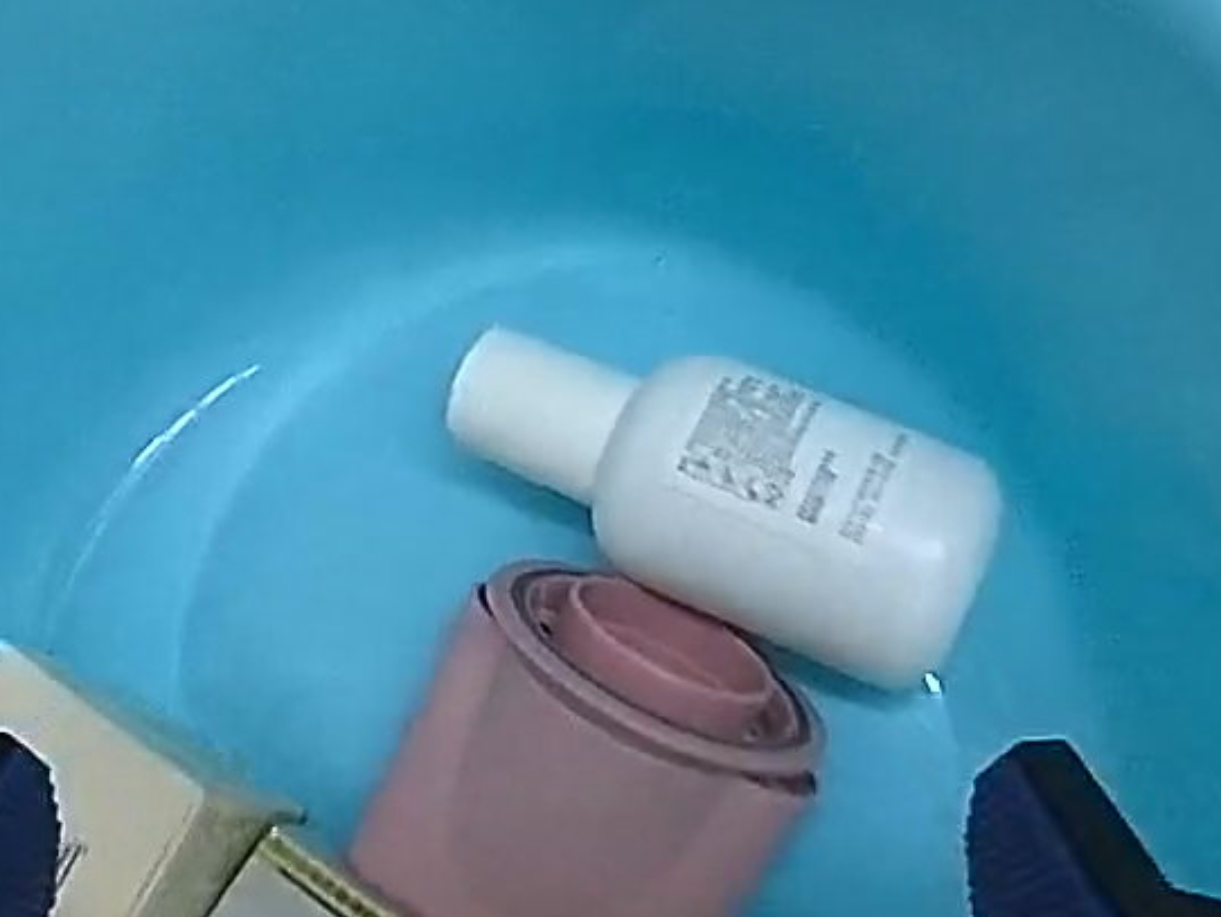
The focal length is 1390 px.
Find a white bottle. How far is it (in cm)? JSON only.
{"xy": [737, 490], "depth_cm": 19.1}
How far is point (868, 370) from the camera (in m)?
0.208
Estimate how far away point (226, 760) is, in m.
0.232
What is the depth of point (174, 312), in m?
0.250
